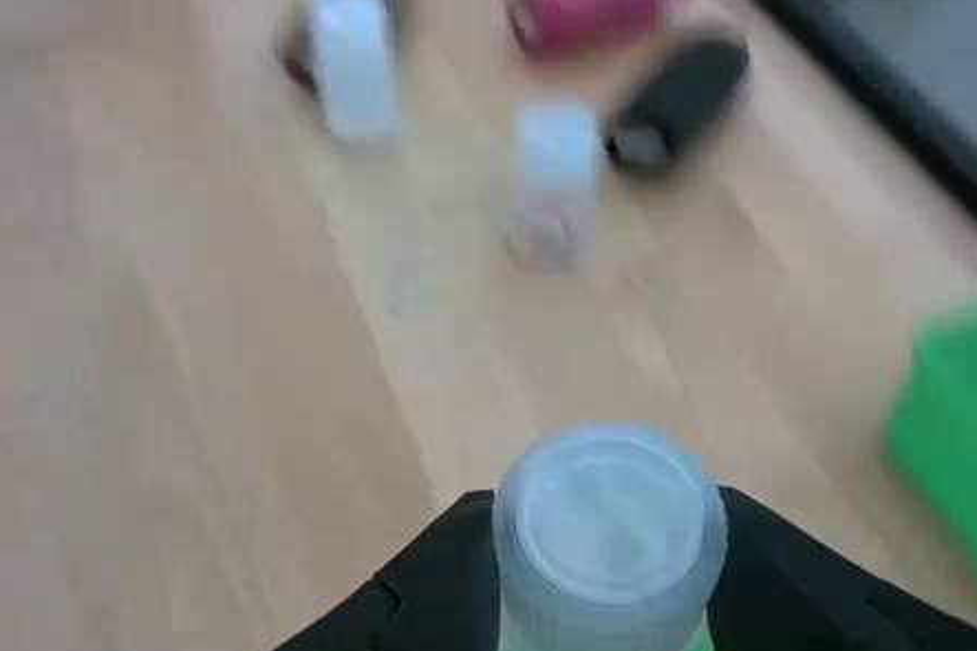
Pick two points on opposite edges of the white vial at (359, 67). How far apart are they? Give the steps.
Actual size ≈ 3.3 cm
Edge pixels: (317, 73), (393, 64)
Size in pixels = sqrt((393 - 317)^2 + (73 - 64)^2) = 77 px
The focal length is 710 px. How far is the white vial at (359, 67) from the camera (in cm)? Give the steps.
Depth = focal length * actual size / size in pixels = 710 * 3.3 / 77 = 30.4 cm
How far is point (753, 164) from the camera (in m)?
0.360
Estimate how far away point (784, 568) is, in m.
0.077
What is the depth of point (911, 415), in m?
0.247
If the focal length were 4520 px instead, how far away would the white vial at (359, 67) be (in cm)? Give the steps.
Depth = focal length * actual size / size in pixels = 4520 * 3.3 / 77 = 193.7 cm
